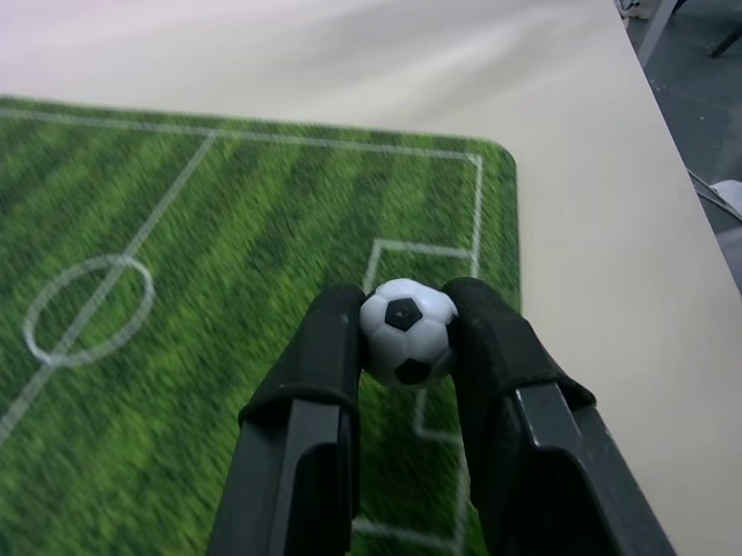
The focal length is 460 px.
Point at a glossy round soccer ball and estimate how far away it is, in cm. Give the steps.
Position in the image: (408, 317)
Endpoints: (409, 279), (409, 387)
Apparent span = 387 − 279 = 108 px
Actual span ≈ 2.1 cm
Depth = focal length × actual span / apparent span = 460 × 2.1 / 108 = 8.9 cm
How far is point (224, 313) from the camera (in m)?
0.138
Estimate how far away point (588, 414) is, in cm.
6.2
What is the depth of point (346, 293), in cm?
8.9
